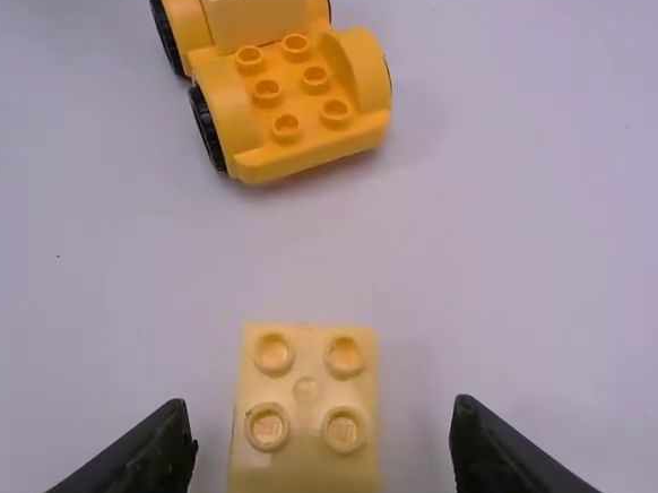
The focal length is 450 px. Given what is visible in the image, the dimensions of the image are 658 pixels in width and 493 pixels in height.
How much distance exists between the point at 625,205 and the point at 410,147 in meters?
0.076

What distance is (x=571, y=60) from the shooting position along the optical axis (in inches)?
7.41

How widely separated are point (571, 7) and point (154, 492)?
245 millimetres

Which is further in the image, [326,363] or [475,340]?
[475,340]

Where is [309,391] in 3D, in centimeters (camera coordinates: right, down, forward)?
(-0.4, 3.2, 9.5)

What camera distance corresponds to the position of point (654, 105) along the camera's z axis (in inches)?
7.00

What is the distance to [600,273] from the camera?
0.140 metres

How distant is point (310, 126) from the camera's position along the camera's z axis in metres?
0.134

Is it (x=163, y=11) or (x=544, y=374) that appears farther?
(x=163, y=11)

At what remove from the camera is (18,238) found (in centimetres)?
13.4

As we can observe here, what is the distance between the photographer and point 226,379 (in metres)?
0.117

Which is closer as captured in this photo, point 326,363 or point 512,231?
point 326,363

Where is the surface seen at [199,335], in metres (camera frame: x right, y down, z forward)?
(-0.036, 0.025, 0.123)

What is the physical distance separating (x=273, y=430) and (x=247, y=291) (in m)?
0.049

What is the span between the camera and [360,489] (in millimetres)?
88

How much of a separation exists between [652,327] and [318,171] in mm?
114

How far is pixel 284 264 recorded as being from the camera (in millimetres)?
135
